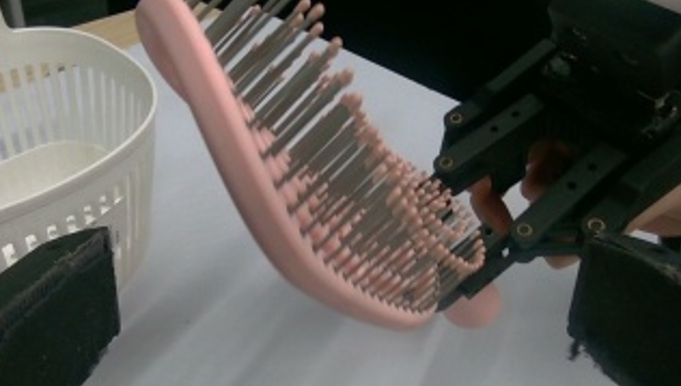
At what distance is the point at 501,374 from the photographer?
27.8 cm

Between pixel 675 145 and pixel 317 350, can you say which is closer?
pixel 675 145

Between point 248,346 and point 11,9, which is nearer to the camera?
point 248,346

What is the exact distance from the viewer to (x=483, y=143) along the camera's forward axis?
19.1 centimetres

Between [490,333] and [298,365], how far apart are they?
0.128 meters

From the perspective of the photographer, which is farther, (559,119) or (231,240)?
(231,240)

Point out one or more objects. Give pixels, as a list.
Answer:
- hairbrush (298, 182)

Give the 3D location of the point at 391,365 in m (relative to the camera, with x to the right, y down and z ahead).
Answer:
(0.028, 0.097, 0.261)

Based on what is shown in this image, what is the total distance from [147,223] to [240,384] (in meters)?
0.098

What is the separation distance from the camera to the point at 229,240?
0.971 feet

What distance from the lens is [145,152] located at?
0.207 meters

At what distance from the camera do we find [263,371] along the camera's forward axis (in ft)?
0.775

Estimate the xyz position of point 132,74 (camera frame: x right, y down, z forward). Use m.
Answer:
(-0.108, -0.062, 0.237)

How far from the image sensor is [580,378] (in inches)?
11.46

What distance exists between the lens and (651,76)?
0.155 metres

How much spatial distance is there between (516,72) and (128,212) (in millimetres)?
178

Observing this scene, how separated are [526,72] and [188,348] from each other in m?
0.203

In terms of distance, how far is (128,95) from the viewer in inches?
9.79
